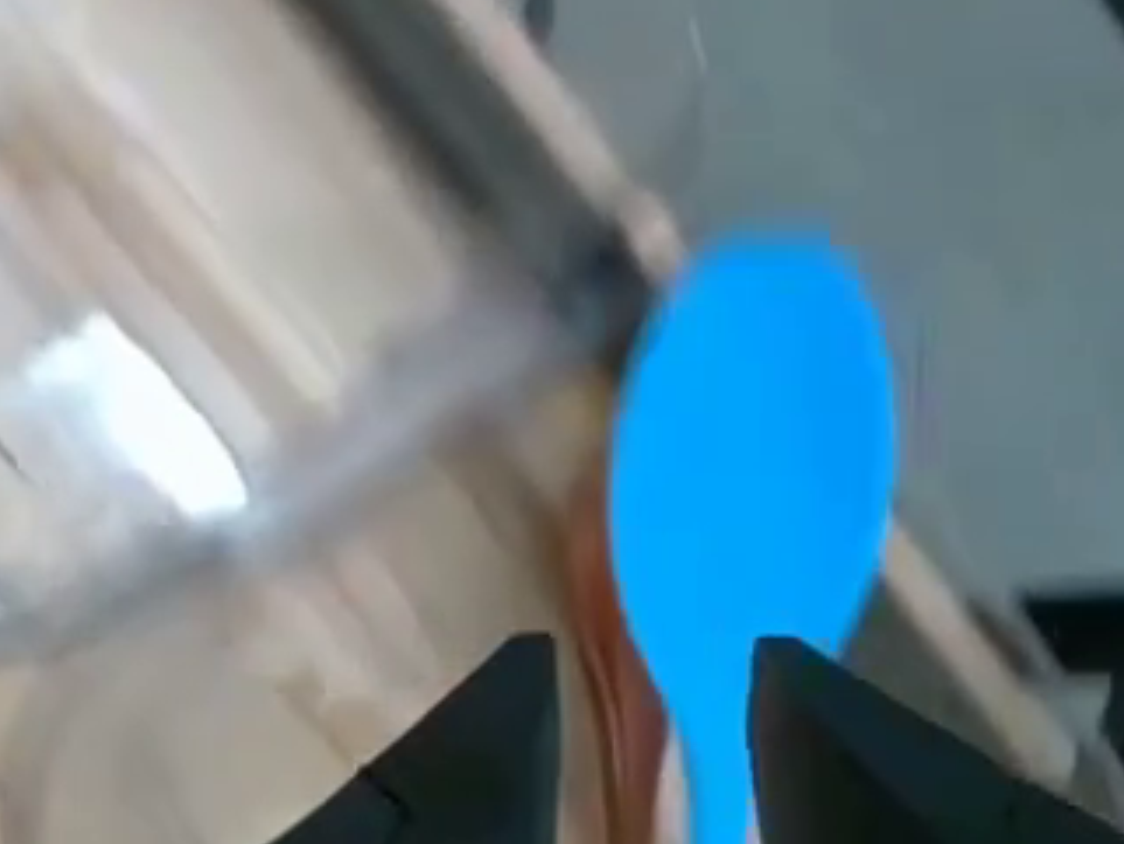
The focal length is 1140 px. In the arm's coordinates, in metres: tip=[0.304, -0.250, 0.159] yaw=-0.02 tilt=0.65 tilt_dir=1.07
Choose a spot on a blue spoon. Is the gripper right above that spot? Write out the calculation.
Blue spoon: pixel (740, 520)
Spot straight below the gripper: (360, 709)
Gap right in the image: about 0.051 m
Gap up in the image: about 0.032 m
Image right, in the arm's axes = (cos(yaw), sin(yaw)) = (cos(-0.02), sin(-0.02)) = (1.000, -0.020)
Image up, in the arm's axes = (-sin(yaw), cos(yaw)) = (0.020, 1.000)
Move = gap right * image right + gap up * image up = 0.051 * (1.000, -0.020) + 0.032 * (0.020, 1.000) = (0.052, 0.031) m
Target = tip + move = (0.304, -0.250) + (0.052, 0.031) = (0.356, -0.219) m
Distance to move = sqrt(0.052^2 + 0.031^2) = 0.061 m
Lined up (within 0.02 m)? 0.061 >= 0.02, so no
